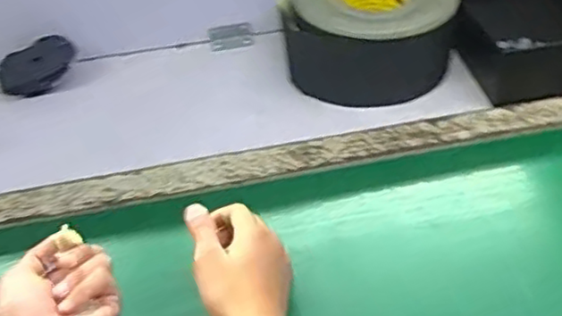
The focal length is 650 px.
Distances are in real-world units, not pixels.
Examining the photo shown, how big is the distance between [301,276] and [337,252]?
0.046 m

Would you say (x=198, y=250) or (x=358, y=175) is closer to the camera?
(x=198, y=250)

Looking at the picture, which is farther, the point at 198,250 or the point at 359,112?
the point at 359,112

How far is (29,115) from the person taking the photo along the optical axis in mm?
733

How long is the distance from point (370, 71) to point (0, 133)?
0.426 metres

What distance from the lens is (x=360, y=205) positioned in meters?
0.692

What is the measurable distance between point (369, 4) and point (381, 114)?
139 mm

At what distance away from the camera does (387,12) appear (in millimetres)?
768

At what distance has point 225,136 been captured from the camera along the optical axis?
2.583 feet

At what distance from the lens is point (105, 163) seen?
761 mm

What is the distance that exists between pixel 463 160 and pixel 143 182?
35.7 cm

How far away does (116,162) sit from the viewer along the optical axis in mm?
764

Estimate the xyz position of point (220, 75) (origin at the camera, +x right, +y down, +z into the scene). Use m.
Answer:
(-0.071, -0.097, 0.759)

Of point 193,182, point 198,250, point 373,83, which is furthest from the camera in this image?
point 373,83

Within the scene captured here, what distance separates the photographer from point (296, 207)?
685mm

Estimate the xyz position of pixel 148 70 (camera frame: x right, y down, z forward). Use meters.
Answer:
(-0.151, -0.100, 0.745)

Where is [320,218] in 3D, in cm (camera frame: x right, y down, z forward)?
(4.1, 6.3, 67.8)

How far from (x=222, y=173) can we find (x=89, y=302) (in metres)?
0.242

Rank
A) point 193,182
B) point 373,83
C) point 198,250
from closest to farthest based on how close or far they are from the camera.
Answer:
point 198,250 → point 193,182 → point 373,83

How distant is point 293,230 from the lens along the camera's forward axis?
0.660 meters

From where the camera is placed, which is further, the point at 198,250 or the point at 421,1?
the point at 421,1

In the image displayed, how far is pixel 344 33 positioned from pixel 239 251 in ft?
1.044

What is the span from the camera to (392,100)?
0.799 m
